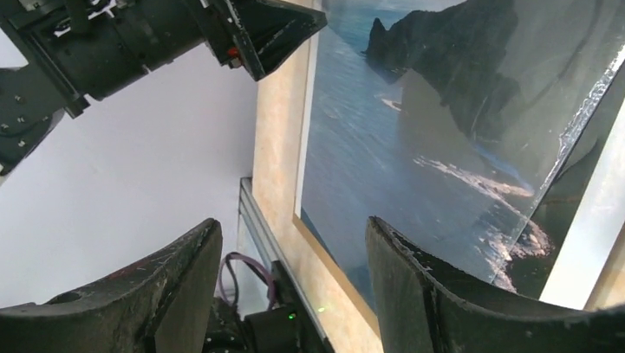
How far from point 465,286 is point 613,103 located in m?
0.113

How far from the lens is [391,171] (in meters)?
0.271

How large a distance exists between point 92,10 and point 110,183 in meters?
0.399

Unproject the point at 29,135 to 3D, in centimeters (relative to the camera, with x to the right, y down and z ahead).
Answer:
(-21.3, -3.1, 27.3)

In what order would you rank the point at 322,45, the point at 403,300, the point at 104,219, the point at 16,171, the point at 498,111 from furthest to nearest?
the point at 104,219 → the point at 16,171 → the point at 322,45 → the point at 498,111 → the point at 403,300

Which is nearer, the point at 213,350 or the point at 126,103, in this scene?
the point at 213,350

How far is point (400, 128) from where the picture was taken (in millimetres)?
258

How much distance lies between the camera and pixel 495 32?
18.4 centimetres

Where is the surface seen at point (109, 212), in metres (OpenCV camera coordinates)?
(-0.345, 0.061, 0.628)

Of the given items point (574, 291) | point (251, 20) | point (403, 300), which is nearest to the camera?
point (403, 300)

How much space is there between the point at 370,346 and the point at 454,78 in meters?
0.233

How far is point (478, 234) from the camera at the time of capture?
20.5cm

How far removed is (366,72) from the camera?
11.37 inches

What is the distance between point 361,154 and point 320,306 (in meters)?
0.198

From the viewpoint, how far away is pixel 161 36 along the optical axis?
28.5cm

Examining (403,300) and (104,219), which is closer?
(403,300)

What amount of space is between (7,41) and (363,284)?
1.725 feet

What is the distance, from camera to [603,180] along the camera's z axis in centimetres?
14.7

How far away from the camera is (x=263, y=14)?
29.0 centimetres

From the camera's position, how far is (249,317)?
45.0 centimetres

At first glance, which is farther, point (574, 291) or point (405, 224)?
point (405, 224)

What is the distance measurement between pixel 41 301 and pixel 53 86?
562mm

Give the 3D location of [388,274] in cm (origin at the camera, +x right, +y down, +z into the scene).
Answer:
(2.3, 3.0, 11.4)
